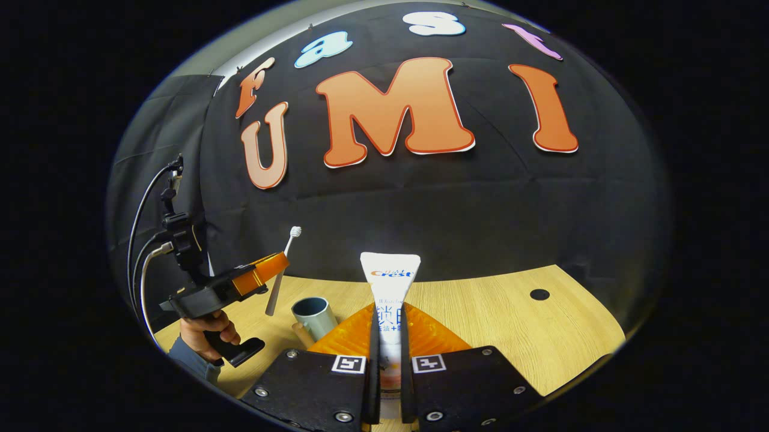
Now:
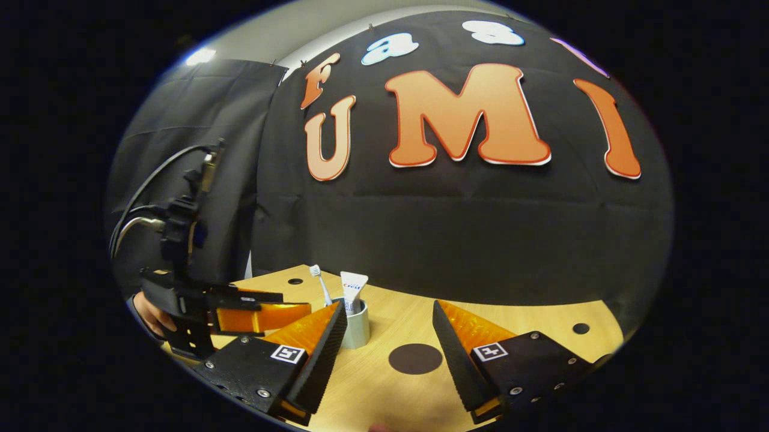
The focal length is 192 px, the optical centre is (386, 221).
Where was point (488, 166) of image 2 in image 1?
[417, 157]
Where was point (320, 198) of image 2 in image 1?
[265, 206]
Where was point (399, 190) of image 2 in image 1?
[337, 189]
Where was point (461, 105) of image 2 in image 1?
[388, 103]
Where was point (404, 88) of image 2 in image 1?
[334, 90]
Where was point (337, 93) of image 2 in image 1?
[271, 99]
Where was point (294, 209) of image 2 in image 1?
[242, 220]
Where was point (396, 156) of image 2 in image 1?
[330, 158]
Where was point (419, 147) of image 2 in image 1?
[350, 147]
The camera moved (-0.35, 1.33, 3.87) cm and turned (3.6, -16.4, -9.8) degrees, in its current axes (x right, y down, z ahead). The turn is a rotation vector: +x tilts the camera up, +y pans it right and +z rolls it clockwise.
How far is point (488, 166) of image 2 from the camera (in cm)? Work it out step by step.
Match in image 1: (417, 157)
Lens distortion: too large to triangulate
Depth by eye: about 32.5 cm
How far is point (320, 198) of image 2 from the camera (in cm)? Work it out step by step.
Match in image 1: (265, 206)
Lens distortion: too large to triangulate
Depth by eye: about 62.3 cm
